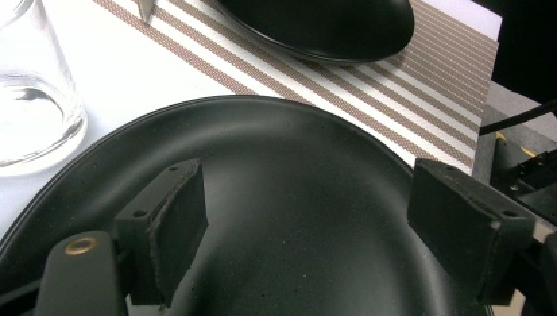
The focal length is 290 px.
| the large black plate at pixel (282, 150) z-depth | 7 inches |
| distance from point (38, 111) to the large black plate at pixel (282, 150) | 5 inches |
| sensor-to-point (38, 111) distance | 5 inches |
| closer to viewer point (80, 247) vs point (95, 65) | Point (80, 247) |
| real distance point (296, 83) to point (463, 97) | 7 inches |
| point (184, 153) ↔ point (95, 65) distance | 4 inches |
